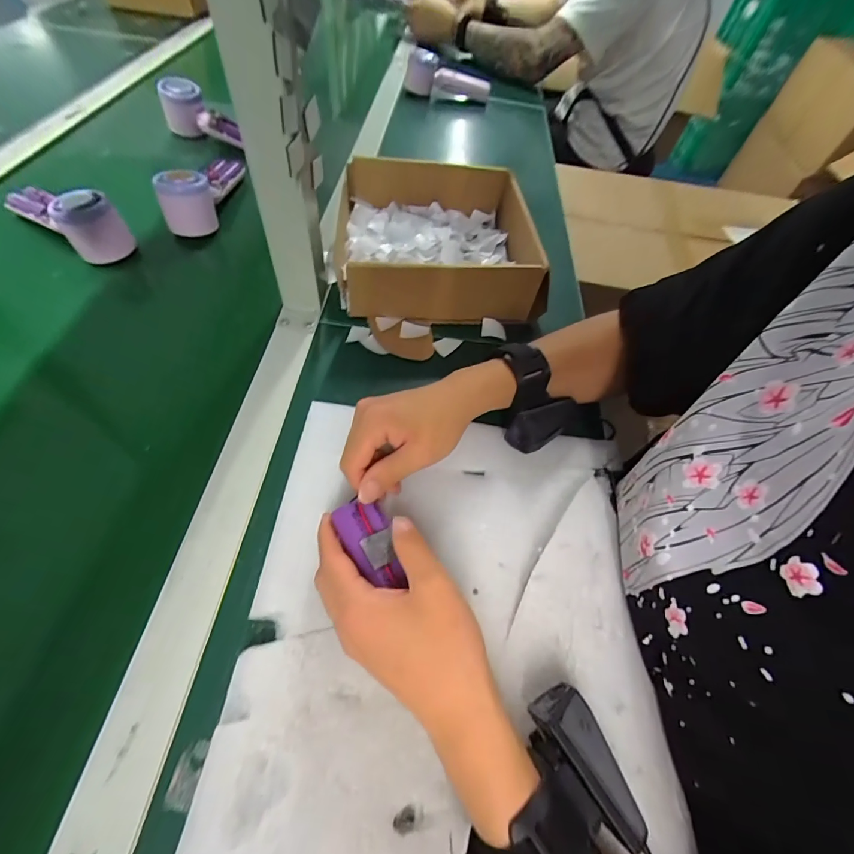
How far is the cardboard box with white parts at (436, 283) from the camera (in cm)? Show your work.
Opposite edges: (333, 259), (548, 259)
Physical size ≈ 25.7 cm
Size in the image = 548 − 333 = 215 px
Focal length ≈ 400 px
Depth = focal length × physical size ÷ size in the image = 400 × 25.7 ÷ 215 = 47.8 cm
